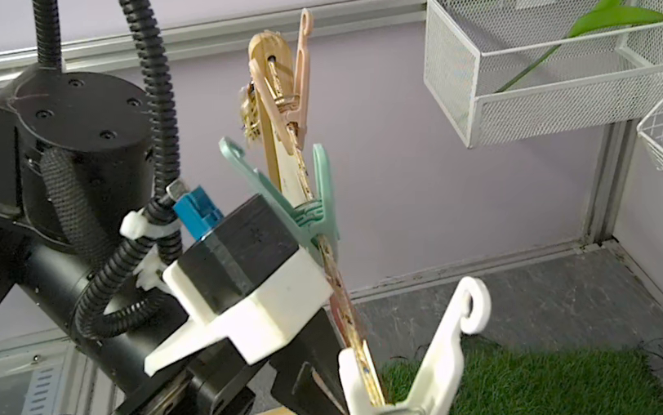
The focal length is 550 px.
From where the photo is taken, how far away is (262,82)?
0.349 meters

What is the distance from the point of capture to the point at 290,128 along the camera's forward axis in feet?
1.032

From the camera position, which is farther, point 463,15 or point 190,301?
point 463,15

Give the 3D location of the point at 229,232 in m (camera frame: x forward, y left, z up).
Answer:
(0.170, 0.032, -0.007)

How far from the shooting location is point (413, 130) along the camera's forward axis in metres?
0.710

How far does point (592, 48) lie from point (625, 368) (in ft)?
1.116

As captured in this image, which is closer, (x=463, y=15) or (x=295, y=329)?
(x=295, y=329)

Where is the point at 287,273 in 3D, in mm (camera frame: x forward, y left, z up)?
(173, 14, -19)

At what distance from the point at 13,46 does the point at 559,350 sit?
2.332 ft

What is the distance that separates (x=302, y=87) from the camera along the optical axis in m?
0.308

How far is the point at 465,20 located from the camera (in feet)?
2.050

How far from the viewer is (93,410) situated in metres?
0.693

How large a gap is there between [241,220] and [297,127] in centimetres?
14.6

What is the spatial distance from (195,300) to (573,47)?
56.6 centimetres

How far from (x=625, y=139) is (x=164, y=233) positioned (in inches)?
29.15

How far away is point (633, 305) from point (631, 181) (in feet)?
0.534

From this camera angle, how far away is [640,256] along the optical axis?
0.794m

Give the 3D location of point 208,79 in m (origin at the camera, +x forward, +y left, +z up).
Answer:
(0.626, 0.141, 0.139)

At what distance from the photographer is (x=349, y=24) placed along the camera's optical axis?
0.604 m

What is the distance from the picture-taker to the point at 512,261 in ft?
2.735
